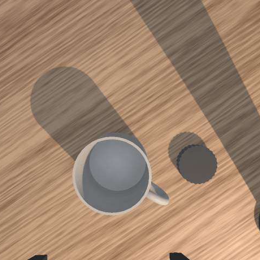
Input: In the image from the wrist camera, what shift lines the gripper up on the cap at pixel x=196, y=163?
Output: Right: 10.0 centimetres; up: 1.6 centimetres.
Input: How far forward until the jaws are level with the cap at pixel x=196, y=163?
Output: 23.5 centimetres.
